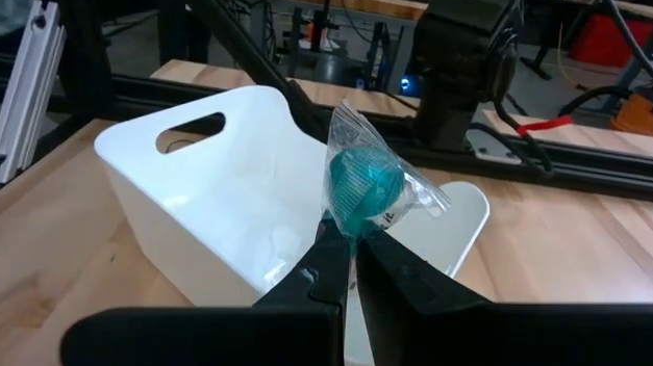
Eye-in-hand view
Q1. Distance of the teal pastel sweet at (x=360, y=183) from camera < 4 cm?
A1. No.

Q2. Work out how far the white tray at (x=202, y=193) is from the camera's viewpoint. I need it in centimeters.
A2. 25.9 cm.

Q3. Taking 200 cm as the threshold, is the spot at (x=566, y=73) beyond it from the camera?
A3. Yes.

